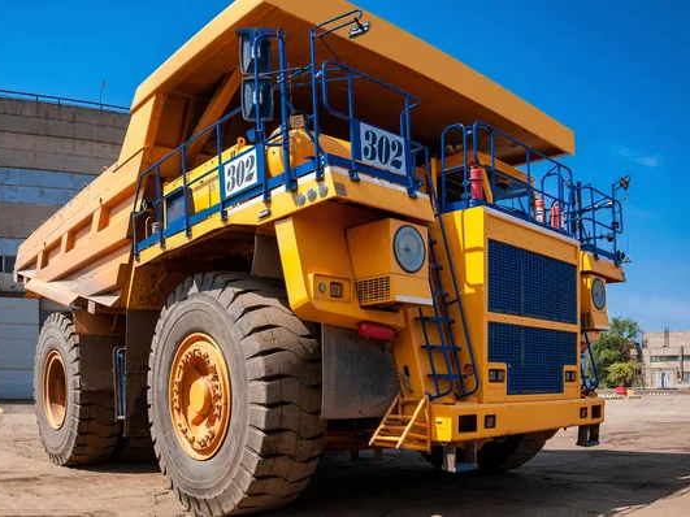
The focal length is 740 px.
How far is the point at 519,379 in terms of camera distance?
5649mm

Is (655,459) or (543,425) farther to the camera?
(655,459)

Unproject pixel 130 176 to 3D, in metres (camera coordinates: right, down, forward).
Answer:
(-2.02, -0.78, 6.95)

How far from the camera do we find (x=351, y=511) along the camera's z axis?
5.42 m

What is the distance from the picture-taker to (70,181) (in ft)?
82.4

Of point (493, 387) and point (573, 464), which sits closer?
point (493, 387)

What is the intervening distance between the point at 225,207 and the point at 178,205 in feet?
3.32

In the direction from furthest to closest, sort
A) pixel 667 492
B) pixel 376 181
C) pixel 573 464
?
pixel 573 464 → pixel 667 492 → pixel 376 181

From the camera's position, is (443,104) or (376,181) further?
(443,104)

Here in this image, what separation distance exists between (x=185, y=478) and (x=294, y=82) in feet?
10.4

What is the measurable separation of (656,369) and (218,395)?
60253mm

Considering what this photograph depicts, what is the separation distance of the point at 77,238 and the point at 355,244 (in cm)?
478

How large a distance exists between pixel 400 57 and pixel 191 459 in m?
3.41

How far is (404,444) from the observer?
471cm

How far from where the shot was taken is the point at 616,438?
36.6 feet

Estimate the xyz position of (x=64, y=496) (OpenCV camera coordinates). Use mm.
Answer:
(-2383, 2025, 6270)

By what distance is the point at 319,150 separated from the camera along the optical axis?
4.58 m

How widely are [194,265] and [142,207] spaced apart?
2.46 feet

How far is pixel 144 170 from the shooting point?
22.2 ft

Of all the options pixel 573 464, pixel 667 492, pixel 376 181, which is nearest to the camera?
pixel 376 181

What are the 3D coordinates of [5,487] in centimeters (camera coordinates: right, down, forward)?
(-304, 205, 662)

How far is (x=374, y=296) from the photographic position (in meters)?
4.80

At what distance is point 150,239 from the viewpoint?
6.45 m
